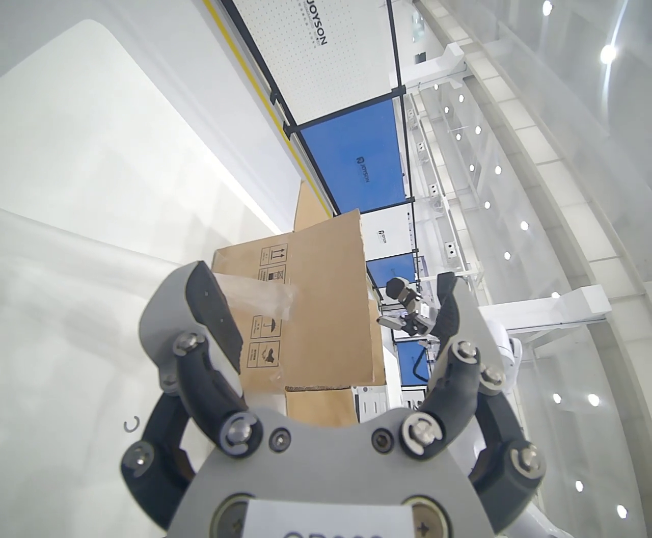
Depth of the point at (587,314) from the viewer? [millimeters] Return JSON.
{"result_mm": 3614}
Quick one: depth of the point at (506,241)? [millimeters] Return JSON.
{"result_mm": 5969}
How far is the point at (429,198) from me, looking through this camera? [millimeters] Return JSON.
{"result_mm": 6548}
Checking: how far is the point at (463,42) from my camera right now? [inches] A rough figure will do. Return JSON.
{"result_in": 228}
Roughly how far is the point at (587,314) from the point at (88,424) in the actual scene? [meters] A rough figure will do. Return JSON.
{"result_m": 5.51}
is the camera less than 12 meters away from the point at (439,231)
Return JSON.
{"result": true}
